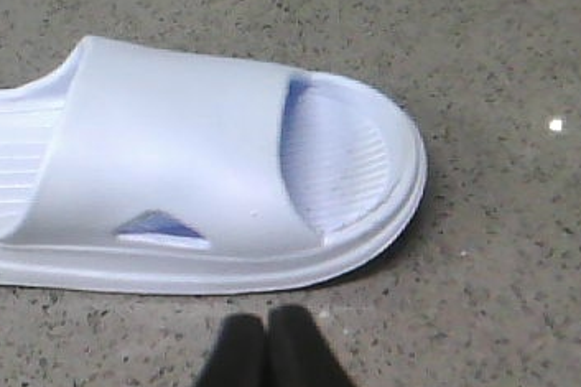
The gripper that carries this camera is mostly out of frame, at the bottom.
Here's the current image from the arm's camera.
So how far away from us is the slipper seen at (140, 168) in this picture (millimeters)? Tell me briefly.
263 millimetres, roughly.

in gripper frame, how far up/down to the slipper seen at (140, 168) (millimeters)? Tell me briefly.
Go 27 millimetres down.

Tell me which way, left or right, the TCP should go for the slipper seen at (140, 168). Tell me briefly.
Left for the slipper seen at (140, 168).

